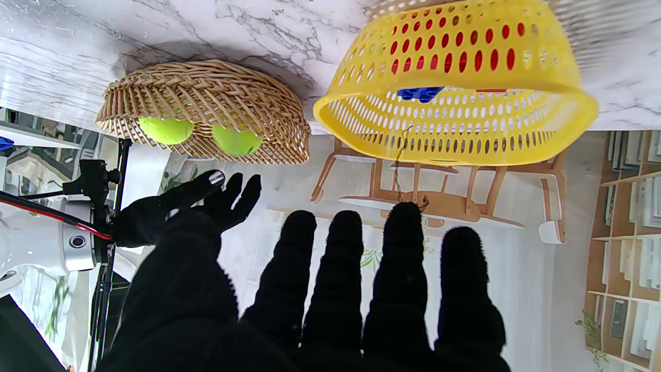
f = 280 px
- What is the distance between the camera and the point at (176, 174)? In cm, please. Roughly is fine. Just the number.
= 108
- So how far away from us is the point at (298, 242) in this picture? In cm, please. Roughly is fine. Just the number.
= 13
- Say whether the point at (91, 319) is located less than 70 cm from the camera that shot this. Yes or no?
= No
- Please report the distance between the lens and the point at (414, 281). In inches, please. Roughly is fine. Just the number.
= 4
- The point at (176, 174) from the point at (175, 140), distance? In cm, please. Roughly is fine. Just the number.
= 79
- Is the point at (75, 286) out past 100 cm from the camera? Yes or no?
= Yes
